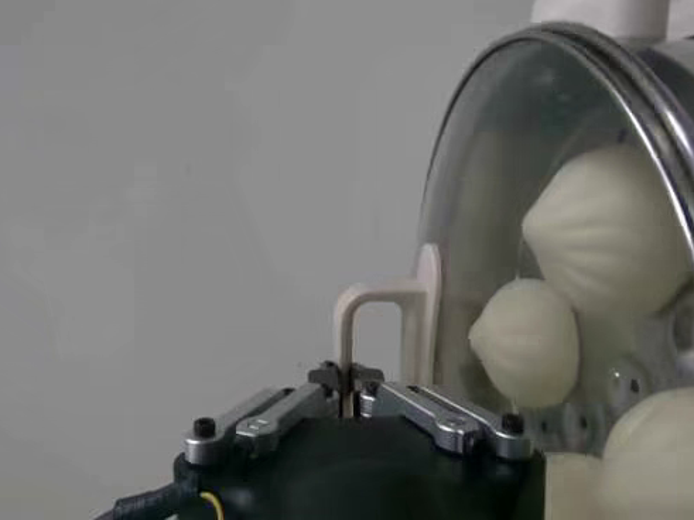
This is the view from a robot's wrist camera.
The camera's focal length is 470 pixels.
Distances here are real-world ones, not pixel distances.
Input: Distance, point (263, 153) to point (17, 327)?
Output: It's about 37.1 cm.
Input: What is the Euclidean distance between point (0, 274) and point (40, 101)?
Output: roughly 21.5 cm
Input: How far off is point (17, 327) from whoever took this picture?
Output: I'd estimate 54.3 cm.
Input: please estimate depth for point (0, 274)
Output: Looks like 53.8 cm.
